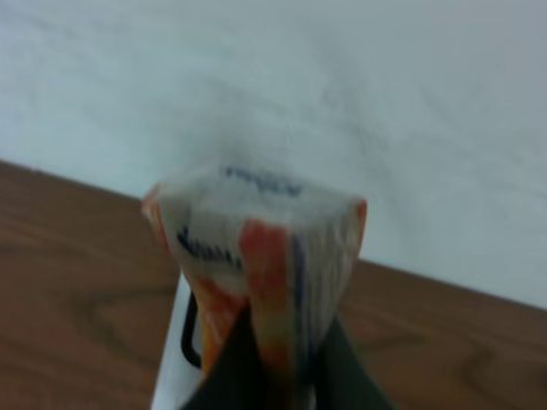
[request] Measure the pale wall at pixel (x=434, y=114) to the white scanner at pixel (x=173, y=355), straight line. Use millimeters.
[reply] 215 mm
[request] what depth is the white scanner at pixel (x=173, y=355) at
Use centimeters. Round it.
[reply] 21 cm
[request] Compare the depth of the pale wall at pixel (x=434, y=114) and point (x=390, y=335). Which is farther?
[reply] Point (x=390, y=335)
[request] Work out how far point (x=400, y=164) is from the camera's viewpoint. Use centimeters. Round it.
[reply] 27 cm
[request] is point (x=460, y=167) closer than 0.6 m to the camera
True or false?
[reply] True
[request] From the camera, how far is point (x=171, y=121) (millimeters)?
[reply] 259 mm
